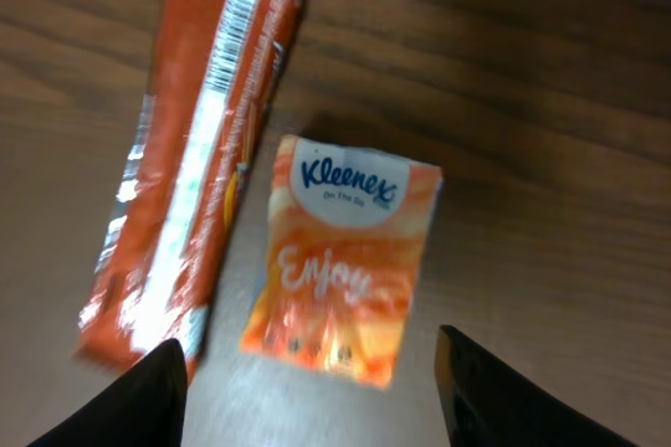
How should the TCP move, along its own three axes, to reach the orange plastic packet seen at <354, 194>? I need it in cm. Reply in plain English. 2 centimetres to the right, 3 centimetres up and 4 centimetres forward in the hand's frame.
